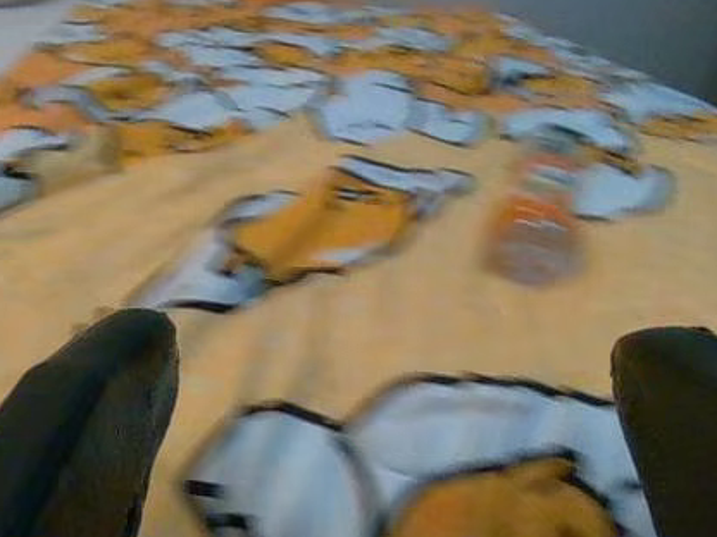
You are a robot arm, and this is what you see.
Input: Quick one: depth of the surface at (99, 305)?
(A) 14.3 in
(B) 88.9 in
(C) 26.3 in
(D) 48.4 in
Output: A
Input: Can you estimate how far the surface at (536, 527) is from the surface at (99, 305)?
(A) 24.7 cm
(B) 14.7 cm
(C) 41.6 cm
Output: A
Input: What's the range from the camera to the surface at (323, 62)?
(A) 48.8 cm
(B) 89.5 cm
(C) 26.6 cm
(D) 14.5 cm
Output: B
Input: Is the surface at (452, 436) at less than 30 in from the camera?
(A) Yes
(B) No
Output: A
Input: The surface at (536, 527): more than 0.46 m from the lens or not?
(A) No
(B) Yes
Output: A
